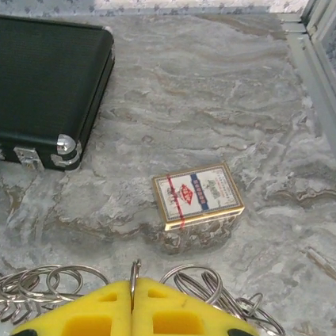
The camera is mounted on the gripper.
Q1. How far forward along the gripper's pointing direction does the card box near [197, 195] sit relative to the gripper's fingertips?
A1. 229 mm

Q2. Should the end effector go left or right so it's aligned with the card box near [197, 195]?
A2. right

